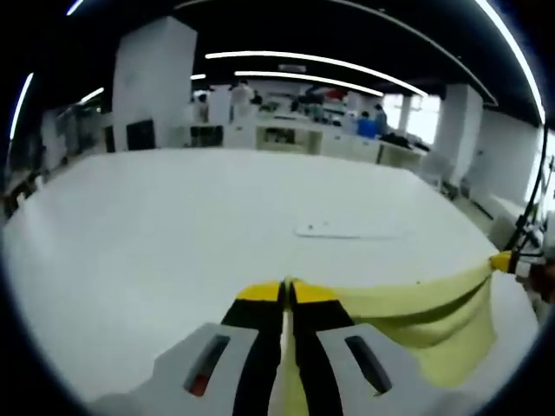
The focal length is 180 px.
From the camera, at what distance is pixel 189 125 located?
1924 millimetres

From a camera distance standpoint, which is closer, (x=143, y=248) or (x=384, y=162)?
(x=143, y=248)

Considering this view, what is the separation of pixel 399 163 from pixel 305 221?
2937 mm

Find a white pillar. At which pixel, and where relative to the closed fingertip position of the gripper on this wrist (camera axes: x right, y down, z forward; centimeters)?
[153,87], offset (-173.7, -160.7, 148.9)

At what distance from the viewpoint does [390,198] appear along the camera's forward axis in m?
0.542

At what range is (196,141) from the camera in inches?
92.79

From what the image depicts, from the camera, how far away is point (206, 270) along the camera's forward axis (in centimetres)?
24.8

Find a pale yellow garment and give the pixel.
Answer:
(417, 316)

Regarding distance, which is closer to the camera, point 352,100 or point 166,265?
point 166,265

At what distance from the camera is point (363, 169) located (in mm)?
785

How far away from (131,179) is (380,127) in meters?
4.827

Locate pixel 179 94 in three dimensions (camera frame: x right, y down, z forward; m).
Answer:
(-1.598, -1.667, 2.092)

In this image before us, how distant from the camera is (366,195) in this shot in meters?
0.535

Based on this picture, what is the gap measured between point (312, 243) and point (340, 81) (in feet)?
20.586

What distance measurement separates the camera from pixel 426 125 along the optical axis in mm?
3551

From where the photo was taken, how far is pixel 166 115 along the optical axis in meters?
1.977

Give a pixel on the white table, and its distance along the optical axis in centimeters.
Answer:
[173, 243], 28.4 centimeters

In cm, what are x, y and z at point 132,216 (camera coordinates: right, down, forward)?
(-36.4, 3.0, 32.9)

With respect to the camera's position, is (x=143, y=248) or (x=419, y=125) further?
(x=419, y=125)

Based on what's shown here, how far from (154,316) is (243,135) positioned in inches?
81.65
